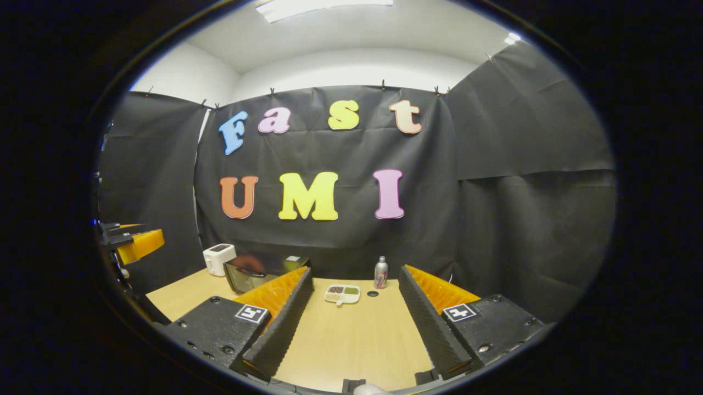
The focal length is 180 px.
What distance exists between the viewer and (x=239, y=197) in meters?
0.96

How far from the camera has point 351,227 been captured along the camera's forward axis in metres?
0.94

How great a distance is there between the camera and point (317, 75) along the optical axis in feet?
3.43

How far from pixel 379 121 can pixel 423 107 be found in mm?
350

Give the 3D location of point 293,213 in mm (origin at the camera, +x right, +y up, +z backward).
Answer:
(-340, -75, -971)

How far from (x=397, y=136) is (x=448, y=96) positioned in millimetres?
577

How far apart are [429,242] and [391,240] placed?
0.23 metres

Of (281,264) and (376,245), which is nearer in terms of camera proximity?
(281,264)

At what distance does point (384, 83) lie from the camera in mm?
1000

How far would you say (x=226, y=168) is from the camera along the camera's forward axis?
1001 mm

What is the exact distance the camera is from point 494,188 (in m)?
0.59

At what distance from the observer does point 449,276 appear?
0.88 meters

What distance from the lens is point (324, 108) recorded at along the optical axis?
102.7cm

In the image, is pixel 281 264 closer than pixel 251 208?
Yes

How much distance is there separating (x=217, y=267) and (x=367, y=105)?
1.48 meters

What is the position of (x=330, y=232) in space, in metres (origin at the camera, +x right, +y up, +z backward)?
(-0.121, -0.192, -0.948)

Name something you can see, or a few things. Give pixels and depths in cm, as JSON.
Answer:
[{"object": "white divided tray", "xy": [341, 293], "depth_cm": 69.7}, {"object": "bottle", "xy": [380, 272], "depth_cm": 74.8}]
